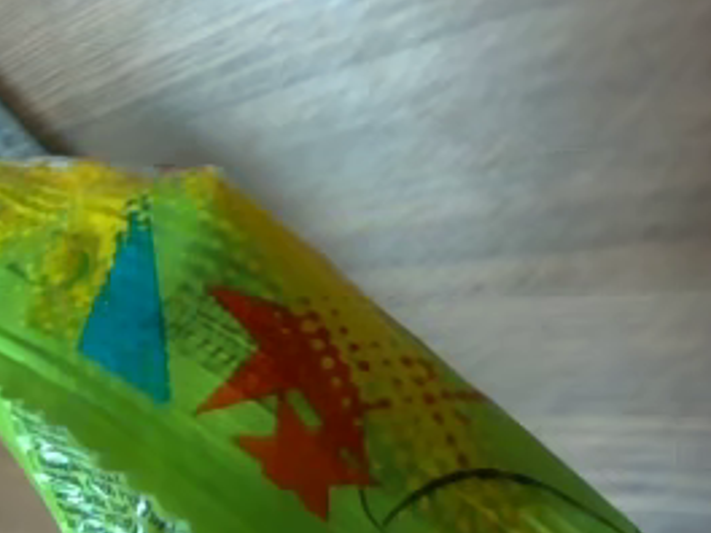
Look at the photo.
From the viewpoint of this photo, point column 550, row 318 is 0.258 m away.
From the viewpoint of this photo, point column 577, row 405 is 0.260 m away.
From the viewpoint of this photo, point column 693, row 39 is 0.221 m away.
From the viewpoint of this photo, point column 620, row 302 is 0.247 m away.
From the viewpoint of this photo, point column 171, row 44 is 0.310 m away.
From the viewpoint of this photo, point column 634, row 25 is 0.227 m away.
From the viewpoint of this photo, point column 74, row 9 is 0.333 m away.
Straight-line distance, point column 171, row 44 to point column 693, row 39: 0.171 m.
